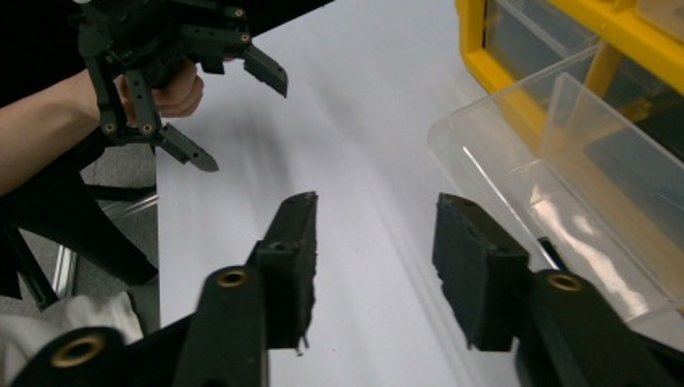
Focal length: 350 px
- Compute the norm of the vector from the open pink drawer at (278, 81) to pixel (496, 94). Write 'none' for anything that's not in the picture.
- none
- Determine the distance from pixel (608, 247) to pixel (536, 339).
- It's about 21.2 centimeters.
